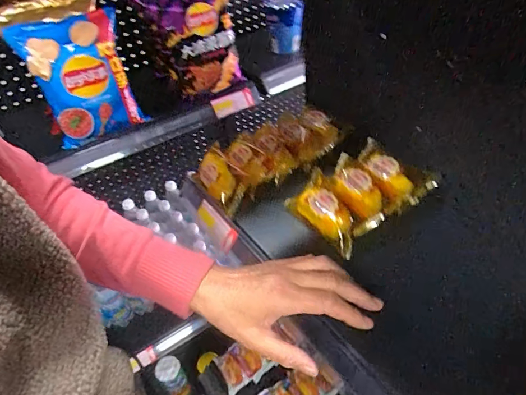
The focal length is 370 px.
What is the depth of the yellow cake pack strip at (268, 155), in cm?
55.5
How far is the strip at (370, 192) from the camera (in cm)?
48.6
